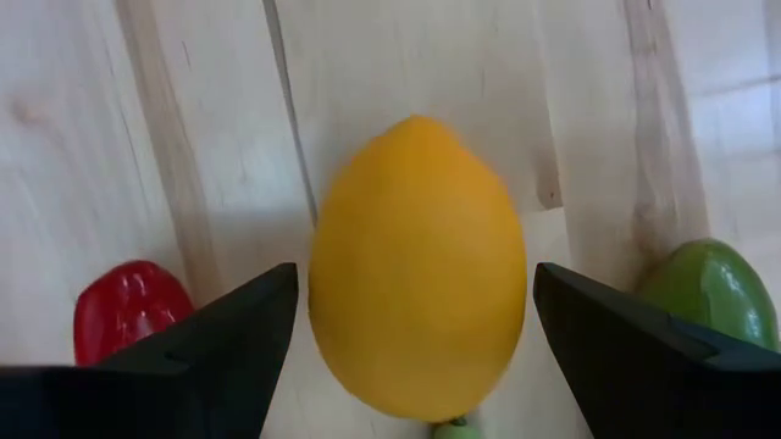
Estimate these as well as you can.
In gripper coordinates, how is the yellow fruit at pixel (419, 266) offset from the fingertips? 4 mm to the left, then 16 mm up, then 19 mm back
